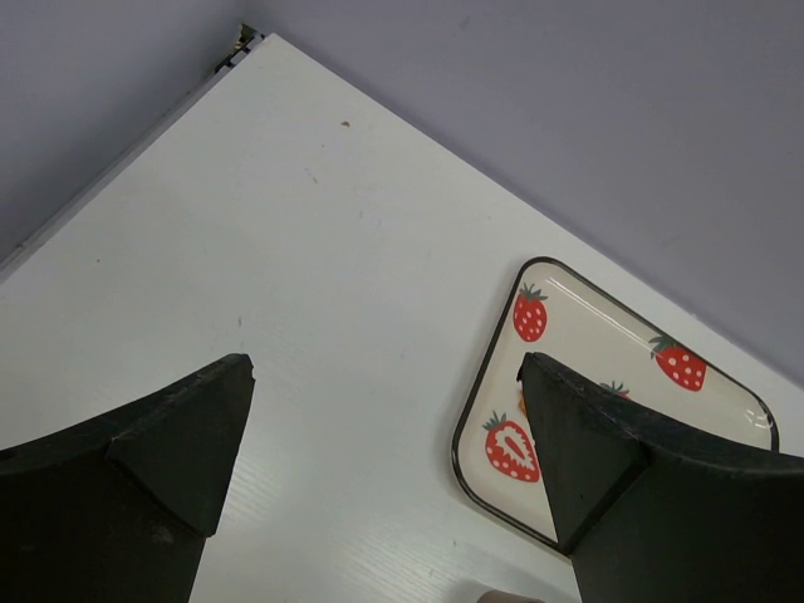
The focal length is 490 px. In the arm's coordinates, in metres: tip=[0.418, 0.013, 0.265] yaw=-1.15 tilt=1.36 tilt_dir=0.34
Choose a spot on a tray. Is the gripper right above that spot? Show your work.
Tray: at (591, 339)
Going straight down, the gripper lands at: (275, 472)
Gap right in the picture ~ 0.302 m
Gap up in the picture ~ 0.144 m
Picture right, in the arm's axes = (cos(yaw), sin(yaw)) = (cos(-1.15), sin(-1.15)) = (0.408, -0.913)
Picture up, in the arm's axes = (-sin(yaw), cos(yaw)) = (0.913, 0.408)
Move = gap right * picture right + gap up * picture up = 0.302 * (0.408, -0.913) + 0.144 * (0.913, 0.408) = (0.255, -0.217) m
Goal = tip + move = (0.418, 0.013) + (0.255, -0.217) = (0.673, -0.204) m
Length of the move = sqrt(0.255**2 + (-0.217)**2) = 0.335 m
Lined up (within 0.02 m)? 0.335 >= 0.02, so no
